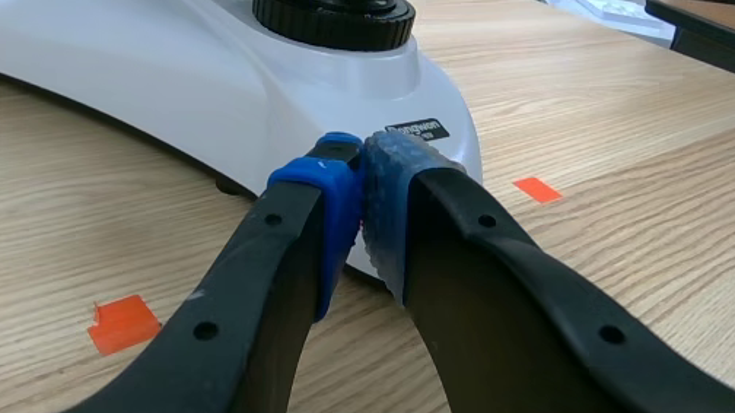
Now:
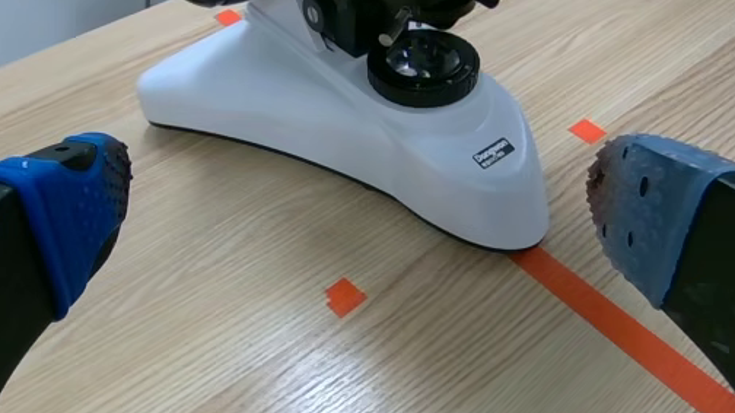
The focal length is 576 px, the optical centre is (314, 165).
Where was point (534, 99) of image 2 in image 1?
hidden
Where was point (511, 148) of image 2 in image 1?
[444, 133]
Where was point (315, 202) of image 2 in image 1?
[137, 191]
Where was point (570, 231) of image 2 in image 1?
hidden
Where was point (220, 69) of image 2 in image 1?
out of view
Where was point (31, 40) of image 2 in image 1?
out of view
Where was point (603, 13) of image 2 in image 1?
[553, 93]
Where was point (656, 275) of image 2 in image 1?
on the gripper
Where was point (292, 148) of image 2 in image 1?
[124, 108]
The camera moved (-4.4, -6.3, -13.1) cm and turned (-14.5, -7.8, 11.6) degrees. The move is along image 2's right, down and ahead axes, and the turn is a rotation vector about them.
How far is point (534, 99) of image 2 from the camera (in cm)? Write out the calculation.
Same point in image 1: hidden, so can't triangulate
Depth ~ 42.9 cm
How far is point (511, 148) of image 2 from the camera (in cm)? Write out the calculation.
Same point in image 1: (444, 133)
Lens distortion: small
Without the rotation = (444, 133) rotated by (14.5, 7.8, -11.6) degrees = (513, -60)
Parallax in y = -60 - 148 = -208 px
Pixels from centre = -60 - 165 = -225 px
Depth = (focal length * move down - pixels from centre * move ahead) / parallax = (576 * (-6.3) - (-225) * (-13.1)) / (-208) = (-3628.8 - 2947.5) / (-208) = -6576.3 / (-208) = 31.6 cm
